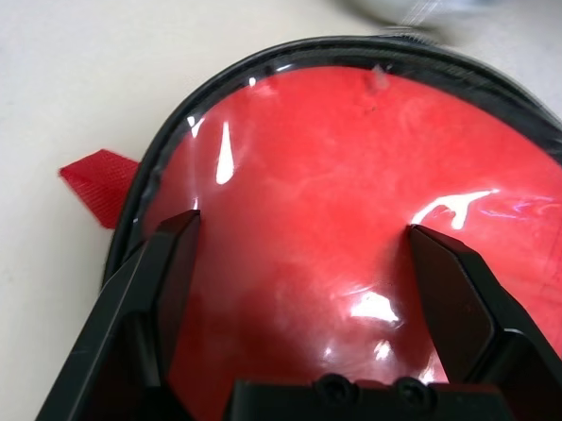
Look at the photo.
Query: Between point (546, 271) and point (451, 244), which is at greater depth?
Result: point (546, 271)
